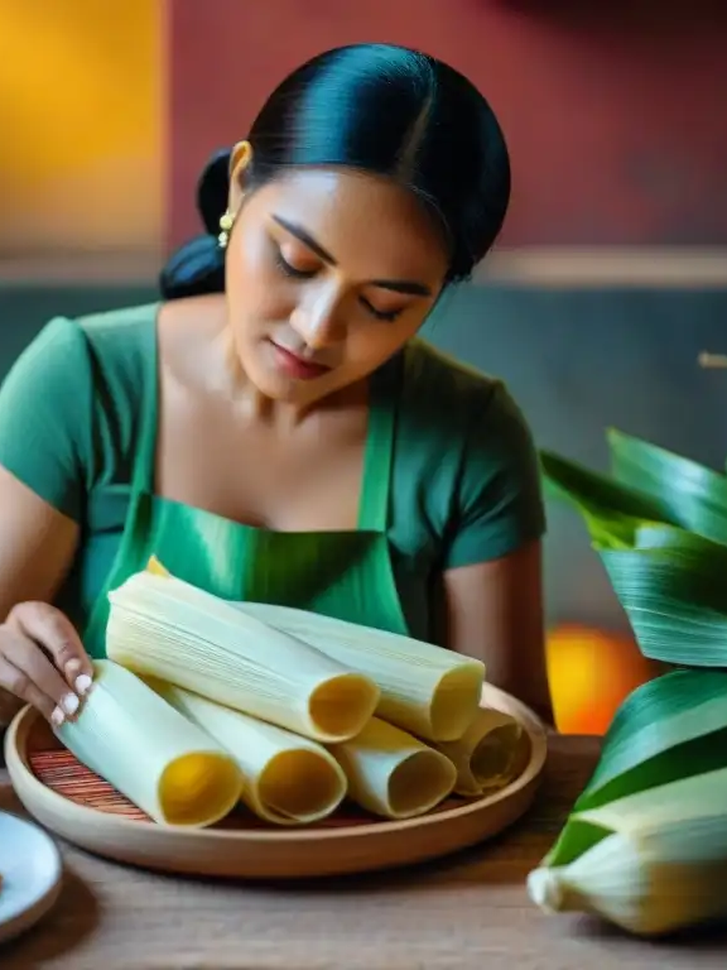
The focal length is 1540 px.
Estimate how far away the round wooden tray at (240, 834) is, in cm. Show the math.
Opposite edges: (15, 794), (541, 777)
Real size ≈ 34.6 cm
Size in pixels = sqrt((541 - 15)^2 + (794 - 777)^2) = 526 px
Depth = focal length * real size / size in pixels = 1540 * 34.6 / 526 = 101.3 cm
